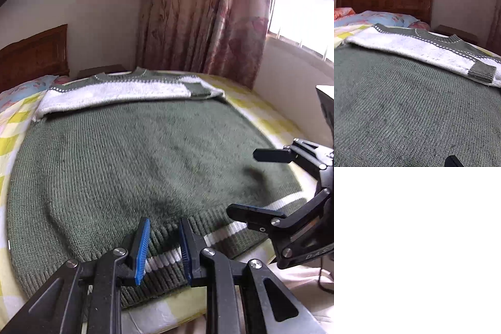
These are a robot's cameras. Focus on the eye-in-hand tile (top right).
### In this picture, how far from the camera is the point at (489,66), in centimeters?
27.9 cm from the camera.

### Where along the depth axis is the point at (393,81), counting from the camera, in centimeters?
Around 21.9 cm.

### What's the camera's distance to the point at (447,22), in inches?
65.4 in or so.

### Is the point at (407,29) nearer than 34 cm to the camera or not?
No

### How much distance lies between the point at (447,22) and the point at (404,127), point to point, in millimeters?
roughly 1771 mm

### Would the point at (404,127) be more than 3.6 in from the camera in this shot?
Yes

